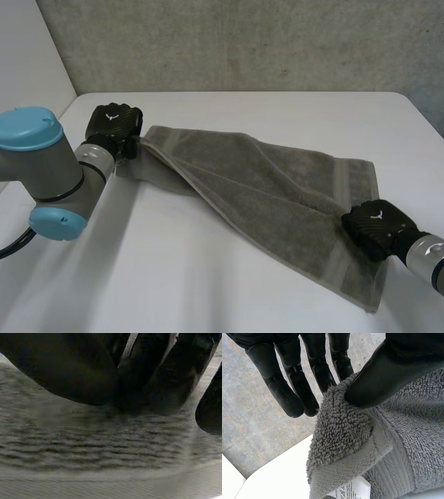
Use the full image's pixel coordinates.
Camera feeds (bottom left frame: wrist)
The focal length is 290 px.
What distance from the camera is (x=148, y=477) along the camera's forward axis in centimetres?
12.3

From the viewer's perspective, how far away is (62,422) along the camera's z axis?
0.404 ft

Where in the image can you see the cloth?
(43,453)

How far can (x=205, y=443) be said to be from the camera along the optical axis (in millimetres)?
148

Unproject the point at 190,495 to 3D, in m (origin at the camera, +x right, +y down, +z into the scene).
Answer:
(0.036, 0.036, 0.127)

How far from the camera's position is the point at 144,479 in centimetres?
12.1

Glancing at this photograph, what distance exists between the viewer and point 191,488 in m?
0.129

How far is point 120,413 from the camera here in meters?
0.137

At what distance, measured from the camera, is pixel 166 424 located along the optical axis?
0.144 metres

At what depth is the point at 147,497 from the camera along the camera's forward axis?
0.386 feet

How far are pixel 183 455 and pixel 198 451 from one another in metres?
0.011

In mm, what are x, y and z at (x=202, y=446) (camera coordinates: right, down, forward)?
(48, 16, 146)
